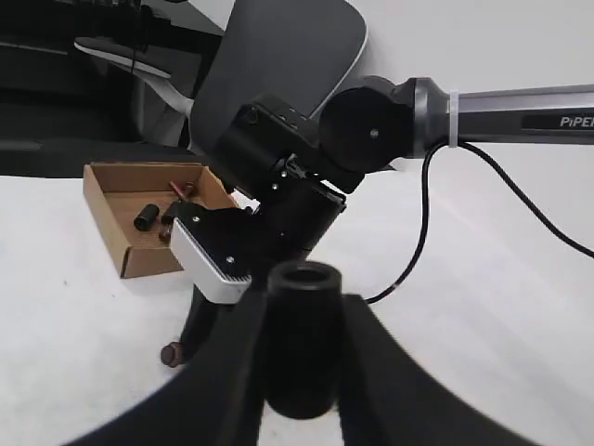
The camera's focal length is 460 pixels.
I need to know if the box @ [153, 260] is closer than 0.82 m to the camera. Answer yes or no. Yes
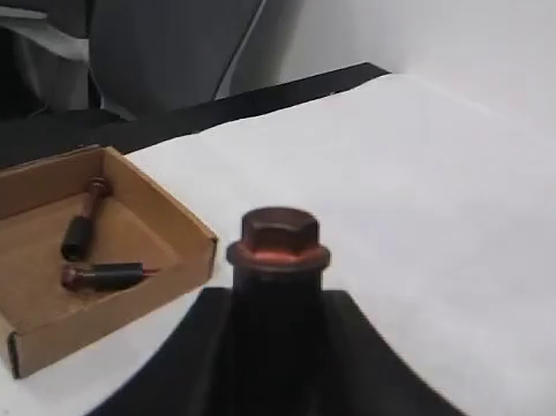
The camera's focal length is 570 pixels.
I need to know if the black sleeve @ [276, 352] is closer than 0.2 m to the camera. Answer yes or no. Yes
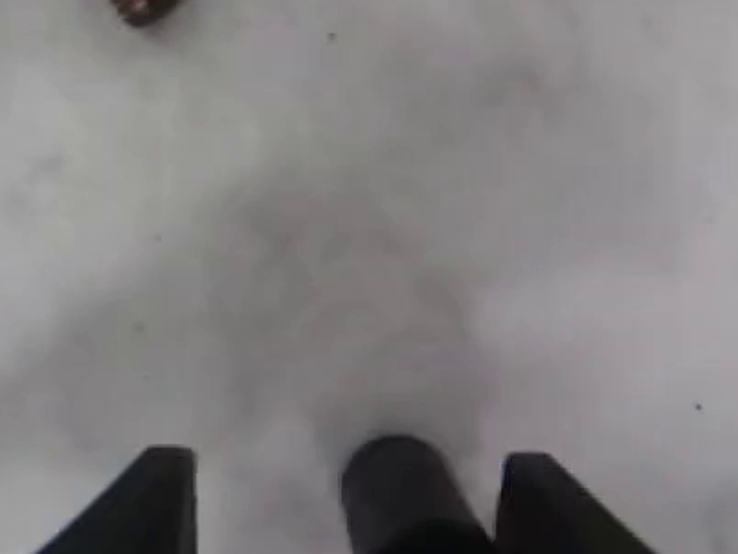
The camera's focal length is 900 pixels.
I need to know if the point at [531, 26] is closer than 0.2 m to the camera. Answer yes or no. Yes
